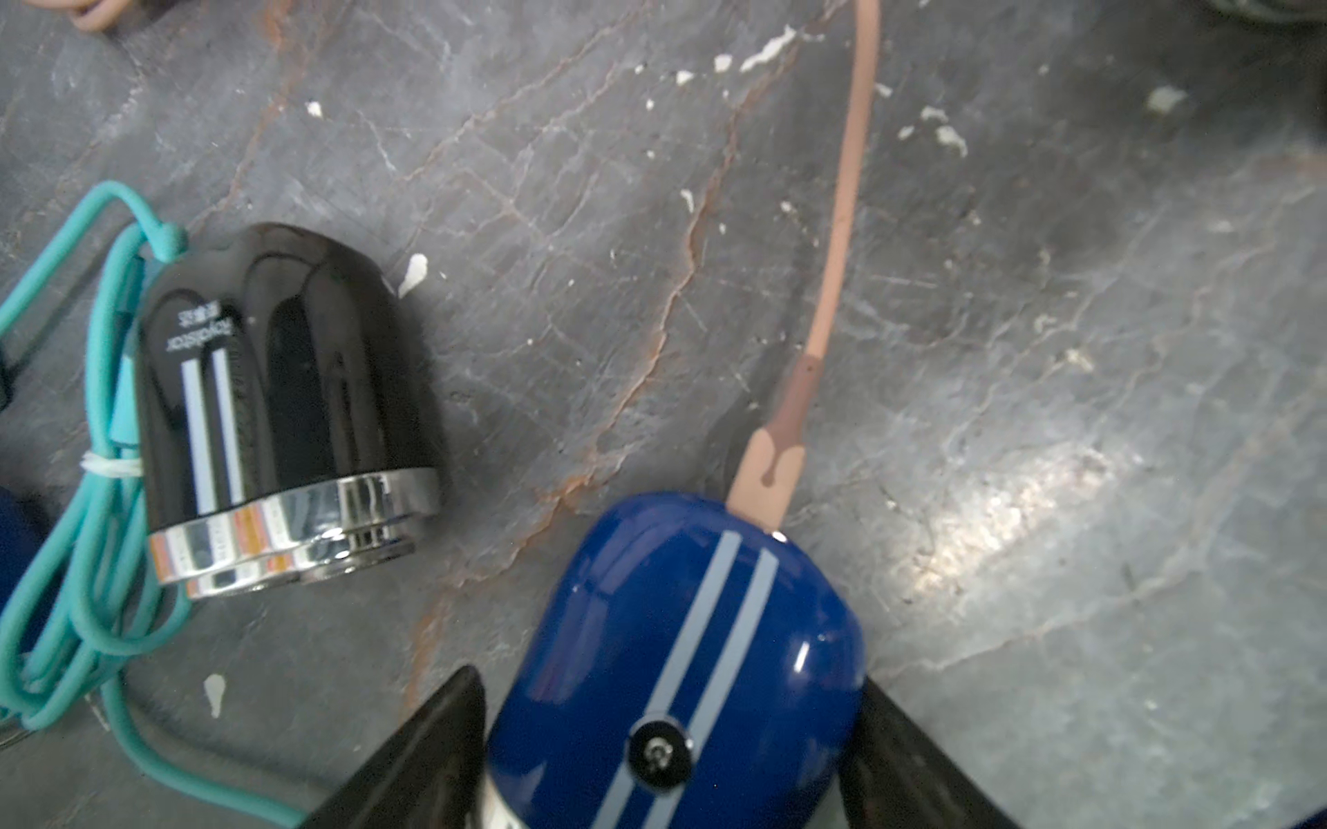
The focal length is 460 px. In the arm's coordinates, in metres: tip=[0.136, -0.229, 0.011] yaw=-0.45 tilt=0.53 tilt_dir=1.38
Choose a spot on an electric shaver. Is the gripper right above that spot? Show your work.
Electric shaver: pixel (683, 617)
Where the gripper would land: (658, 682)
Gap right in the picture ≈ 0.007 m
Gap up in the picture ≈ 0.019 m
Picture right, in the arm's axes = (cos(yaw), sin(yaw)) = (cos(-0.45), sin(-0.45)) = (0.900, -0.435)
Picture up, in the arm's axes = (-sin(yaw), cos(yaw)) = (0.435, 0.900)
Move = gap right × picture right + gap up × picture up = 0.007 × (0.900, -0.435) + 0.019 × (0.435, 0.900) = (0.015, 0.014) m
Target = tip + move = (0.136, -0.229) + (0.015, 0.014) = (0.151, -0.215) m
Length of the move = √(0.015² + 0.014²) = 0.021 m
Lined up (within 0.02 m)? 0.021 ≥ 0.02, so no
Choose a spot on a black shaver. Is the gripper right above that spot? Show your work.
Black shaver: pixel (287, 401)
Where the gripper would land: (658, 682)
Gap right in the picture ≈ -0.068 m
Gap up in the picture ≈ 0.053 m
Picture right, in the arm's axes = (cos(yaw), sin(yaw)) = (cos(-0.45), sin(-0.45)) = (0.900, -0.435)
Picture up, in the arm's axes = (-sin(yaw), cos(yaw)) = (0.435, 0.900)
Move = gap right × picture right + gap up × picture up = -0.068 × (0.900, -0.435) + 0.053 × (0.435, 0.900) = (-0.038, 0.077) m
Target = tip + move = (0.136, -0.229) + (-0.038, 0.077) = (0.098, -0.152) m
Length of the move = √((-0.038)² + 0.077²) = 0.086 m
Lined up (within 0.02 m)? 0.086 ≥ 0.02, so no
